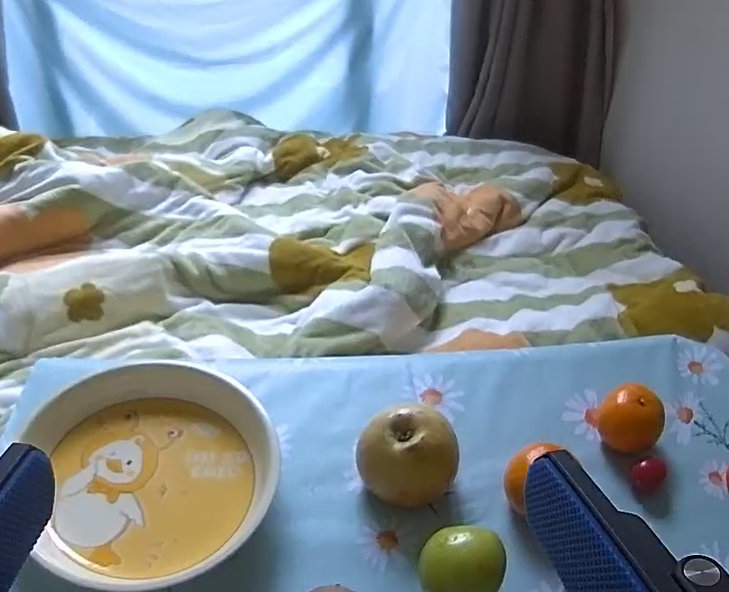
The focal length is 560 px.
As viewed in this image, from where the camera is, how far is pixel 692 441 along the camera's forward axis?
42.1 cm

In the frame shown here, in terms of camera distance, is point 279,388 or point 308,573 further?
point 279,388

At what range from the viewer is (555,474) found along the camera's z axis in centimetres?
10.7

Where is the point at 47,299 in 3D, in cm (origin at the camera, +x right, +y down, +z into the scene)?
(-47.5, 0.6, 74.4)

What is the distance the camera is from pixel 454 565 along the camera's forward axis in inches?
11.37

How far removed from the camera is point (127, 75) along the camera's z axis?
1.41 meters

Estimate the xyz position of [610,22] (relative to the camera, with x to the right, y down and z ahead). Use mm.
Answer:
(668, -704, 1236)

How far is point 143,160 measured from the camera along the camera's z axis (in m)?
1.01

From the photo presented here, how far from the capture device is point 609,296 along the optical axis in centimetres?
79.4

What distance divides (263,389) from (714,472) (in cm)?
40.0

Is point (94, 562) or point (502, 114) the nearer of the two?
point (94, 562)

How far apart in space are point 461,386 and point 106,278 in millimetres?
585

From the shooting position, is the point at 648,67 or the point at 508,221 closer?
the point at 508,221

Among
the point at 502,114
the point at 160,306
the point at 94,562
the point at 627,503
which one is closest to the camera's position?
the point at 94,562

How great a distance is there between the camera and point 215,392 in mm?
414

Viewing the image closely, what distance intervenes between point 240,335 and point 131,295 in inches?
7.38

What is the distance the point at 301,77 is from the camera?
59.53 inches

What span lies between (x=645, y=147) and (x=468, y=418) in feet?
3.65

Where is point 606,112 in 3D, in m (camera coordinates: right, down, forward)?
(0.684, -0.499, 1.390)

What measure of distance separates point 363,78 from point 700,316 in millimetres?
1186

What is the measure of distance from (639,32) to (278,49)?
3.227 feet

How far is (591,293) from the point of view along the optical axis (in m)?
0.83

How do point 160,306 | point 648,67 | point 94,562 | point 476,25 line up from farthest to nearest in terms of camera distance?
point 476,25, point 648,67, point 160,306, point 94,562
